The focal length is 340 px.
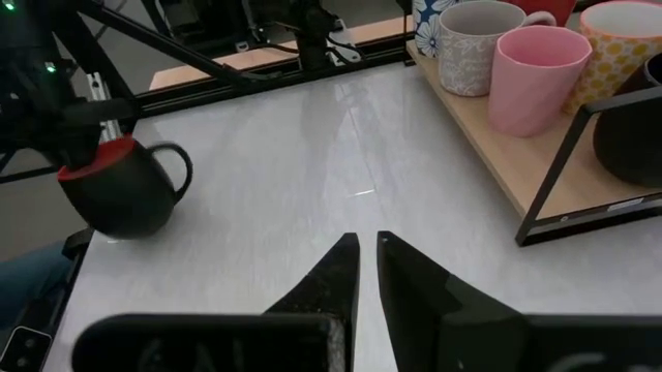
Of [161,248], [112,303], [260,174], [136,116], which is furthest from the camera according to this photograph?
[136,116]

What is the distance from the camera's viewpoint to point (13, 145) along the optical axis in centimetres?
33.9

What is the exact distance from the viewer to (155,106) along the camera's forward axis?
24.27 inches

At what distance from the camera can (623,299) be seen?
305mm

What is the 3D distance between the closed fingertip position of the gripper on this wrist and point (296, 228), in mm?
305

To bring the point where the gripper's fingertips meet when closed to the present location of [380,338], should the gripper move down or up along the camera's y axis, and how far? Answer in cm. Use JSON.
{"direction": "down", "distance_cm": 12.3}

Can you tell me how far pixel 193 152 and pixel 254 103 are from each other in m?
0.141

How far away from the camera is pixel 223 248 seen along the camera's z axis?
40.4cm

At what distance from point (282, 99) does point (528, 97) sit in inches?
15.21

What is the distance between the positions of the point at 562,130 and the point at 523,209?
13.4cm

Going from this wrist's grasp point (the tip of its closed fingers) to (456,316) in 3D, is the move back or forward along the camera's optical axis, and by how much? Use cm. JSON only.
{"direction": "back", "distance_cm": 5.3}

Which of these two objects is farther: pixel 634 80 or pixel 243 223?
pixel 243 223

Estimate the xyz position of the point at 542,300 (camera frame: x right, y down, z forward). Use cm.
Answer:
(19.9, 10.6, 31.4)

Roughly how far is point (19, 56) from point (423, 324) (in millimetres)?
436

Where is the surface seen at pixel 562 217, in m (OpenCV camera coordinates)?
(0.223, 0.029, 0.322)

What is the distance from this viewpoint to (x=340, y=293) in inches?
2.54

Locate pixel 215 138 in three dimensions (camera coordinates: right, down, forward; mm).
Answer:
(-192, -81, 547)

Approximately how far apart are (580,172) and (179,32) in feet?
9.073

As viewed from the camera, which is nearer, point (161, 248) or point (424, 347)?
point (424, 347)

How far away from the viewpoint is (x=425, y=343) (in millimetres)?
64

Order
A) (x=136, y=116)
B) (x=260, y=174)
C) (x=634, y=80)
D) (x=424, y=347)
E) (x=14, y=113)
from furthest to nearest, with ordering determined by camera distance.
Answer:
(x=136, y=116), (x=260, y=174), (x=14, y=113), (x=634, y=80), (x=424, y=347)

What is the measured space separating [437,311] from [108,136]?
640 mm

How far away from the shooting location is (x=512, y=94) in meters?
0.358

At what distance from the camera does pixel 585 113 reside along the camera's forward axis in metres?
0.224

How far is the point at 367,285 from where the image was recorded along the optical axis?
34.8 centimetres

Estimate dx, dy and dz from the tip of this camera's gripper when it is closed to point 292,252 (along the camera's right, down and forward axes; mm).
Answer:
(-57, 56, 277)

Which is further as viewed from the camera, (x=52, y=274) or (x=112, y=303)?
(x=52, y=274)
